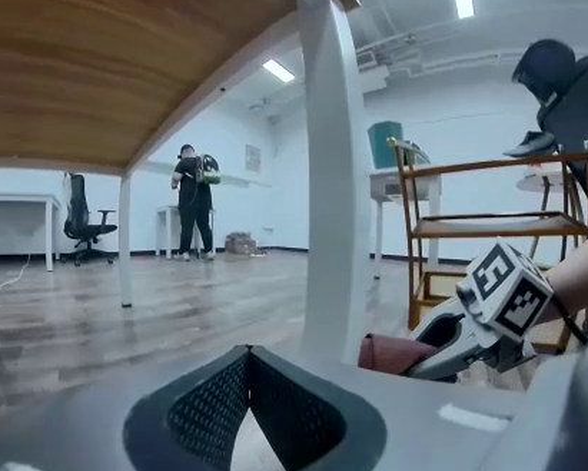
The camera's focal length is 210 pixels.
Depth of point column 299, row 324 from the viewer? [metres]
0.910 m
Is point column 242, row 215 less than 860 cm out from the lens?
yep
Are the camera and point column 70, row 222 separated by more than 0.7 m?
yep
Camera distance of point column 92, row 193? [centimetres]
205.3 cm
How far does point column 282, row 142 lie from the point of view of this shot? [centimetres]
463.7 cm
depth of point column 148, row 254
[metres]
2.738 m
